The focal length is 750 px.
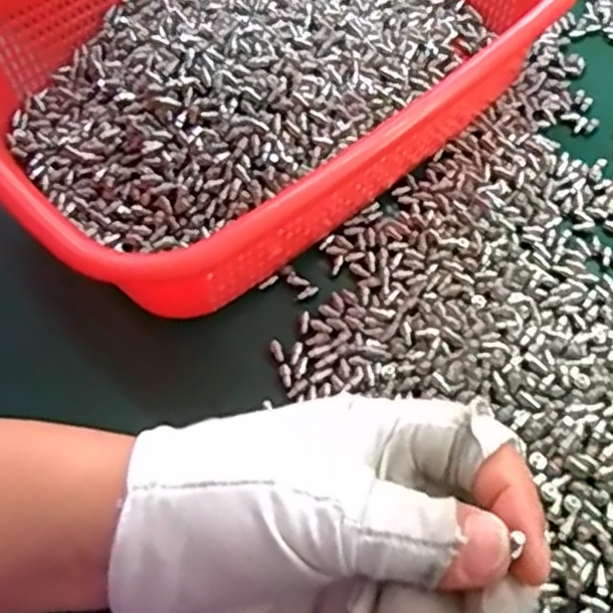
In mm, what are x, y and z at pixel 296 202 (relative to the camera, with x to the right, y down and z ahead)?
(-4, -39, 278)

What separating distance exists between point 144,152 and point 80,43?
0.314 feet

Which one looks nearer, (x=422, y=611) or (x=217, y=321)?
(x=422, y=611)

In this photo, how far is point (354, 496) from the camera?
0.697 feet

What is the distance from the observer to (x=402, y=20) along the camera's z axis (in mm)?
405

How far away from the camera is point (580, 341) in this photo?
31.5cm

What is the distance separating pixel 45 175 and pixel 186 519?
21.5 centimetres

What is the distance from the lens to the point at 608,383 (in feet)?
0.993

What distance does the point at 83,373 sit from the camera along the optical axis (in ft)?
1.160

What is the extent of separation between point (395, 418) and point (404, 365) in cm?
8.1

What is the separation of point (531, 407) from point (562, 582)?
6.0 cm

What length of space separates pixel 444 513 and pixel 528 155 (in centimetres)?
21.3

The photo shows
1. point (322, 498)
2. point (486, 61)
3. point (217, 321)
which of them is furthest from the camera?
point (217, 321)

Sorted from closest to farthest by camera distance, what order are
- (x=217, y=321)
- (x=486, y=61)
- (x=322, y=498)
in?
1. (x=322, y=498)
2. (x=486, y=61)
3. (x=217, y=321)

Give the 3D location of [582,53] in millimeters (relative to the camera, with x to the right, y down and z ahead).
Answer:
(157, -143, 405)

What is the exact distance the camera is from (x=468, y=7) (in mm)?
411

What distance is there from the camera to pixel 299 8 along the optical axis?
15.43 inches

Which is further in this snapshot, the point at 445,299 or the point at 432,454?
the point at 445,299

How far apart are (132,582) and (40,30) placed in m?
0.280

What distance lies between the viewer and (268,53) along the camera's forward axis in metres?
0.352

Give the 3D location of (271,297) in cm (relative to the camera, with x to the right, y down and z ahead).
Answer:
(-1.5, -0.5, 34.2)

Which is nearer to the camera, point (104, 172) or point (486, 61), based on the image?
point (486, 61)

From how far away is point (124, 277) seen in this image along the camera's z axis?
267mm
